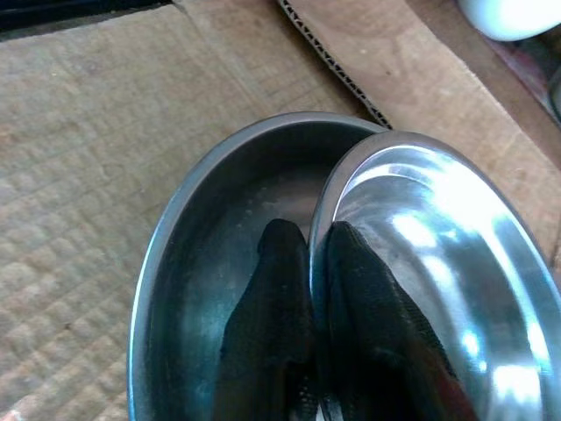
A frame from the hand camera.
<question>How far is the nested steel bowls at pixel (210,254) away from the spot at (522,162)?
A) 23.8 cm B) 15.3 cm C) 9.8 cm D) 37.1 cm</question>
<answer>A) 23.8 cm</answer>
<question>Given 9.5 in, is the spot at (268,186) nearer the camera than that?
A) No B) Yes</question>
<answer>B) Yes</answer>
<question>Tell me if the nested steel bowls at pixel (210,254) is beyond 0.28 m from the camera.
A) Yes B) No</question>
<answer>B) No</answer>
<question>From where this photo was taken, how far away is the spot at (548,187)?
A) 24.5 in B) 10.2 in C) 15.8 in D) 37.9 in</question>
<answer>B) 10.2 in</answer>
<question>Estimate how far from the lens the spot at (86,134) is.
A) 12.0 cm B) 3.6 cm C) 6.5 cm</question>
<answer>A) 12.0 cm</answer>
